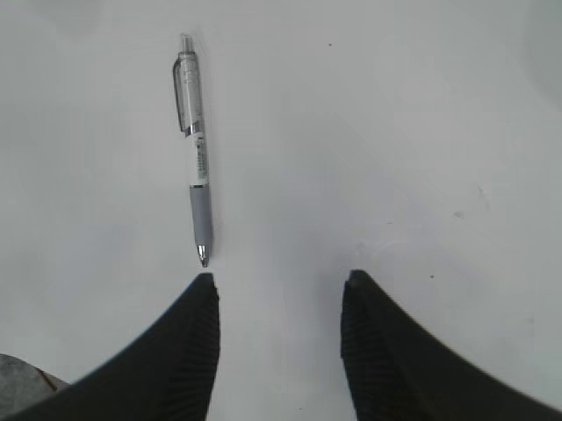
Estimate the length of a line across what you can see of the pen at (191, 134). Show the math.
Actual size ≈ 15.0 cm
Edge pixels: (182, 35), (205, 266)
Size in the image = √((205 - 182)² + (266 - 35)²) = 232 px
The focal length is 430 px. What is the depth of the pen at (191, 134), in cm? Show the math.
Depth = focal length × actual size / size in the image = 430 × 15.0 / 232 = 27.8 cm
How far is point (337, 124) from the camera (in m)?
0.273
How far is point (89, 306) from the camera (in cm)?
30.9
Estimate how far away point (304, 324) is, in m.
0.294
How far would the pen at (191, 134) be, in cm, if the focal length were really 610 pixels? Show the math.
Depth = focal length × actual size / size in the image = 610 × 15.0 / 232 = 39.4 cm
